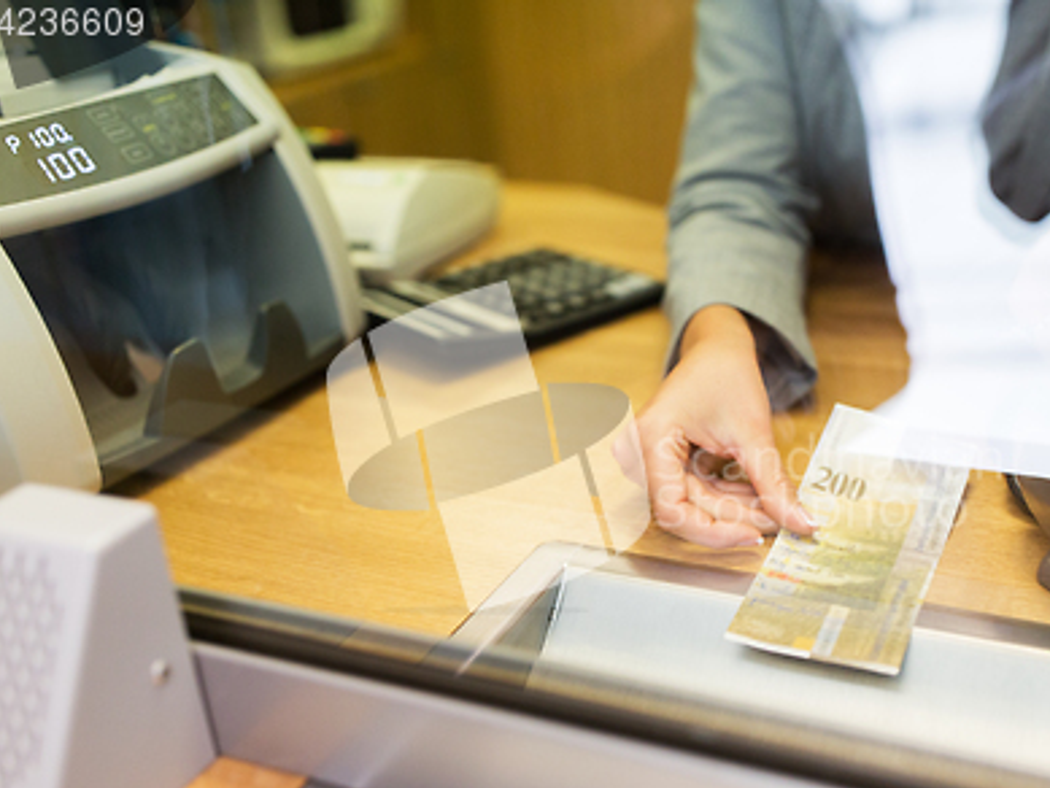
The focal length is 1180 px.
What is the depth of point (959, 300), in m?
0.591
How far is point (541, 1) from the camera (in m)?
0.808
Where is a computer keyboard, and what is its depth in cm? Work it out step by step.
Pixel: (533, 295)
Edge pixels: (365, 306), (662, 290)
Size in pixels = √((662 − 365)² + (306 − 290)²) = 297 px
Physical size ≈ 20.5 cm
Depth = focal length × physical size / size in pixels = 1180 × 20.5 / 297 = 81.4 cm
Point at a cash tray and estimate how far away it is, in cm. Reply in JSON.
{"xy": [724, 678], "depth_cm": 50.5}
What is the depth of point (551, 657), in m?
0.526
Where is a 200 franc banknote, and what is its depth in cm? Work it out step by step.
Pixel: (854, 557)
Edge pixels: (800, 657), (902, 462)
Size in pixels = √((902 − 800)² + (657 − 462)²) = 220 px
Physical size ≈ 10.2 cm
Depth = focal length × physical size / size in pixels = 1180 × 10.2 / 220 = 54.7 cm
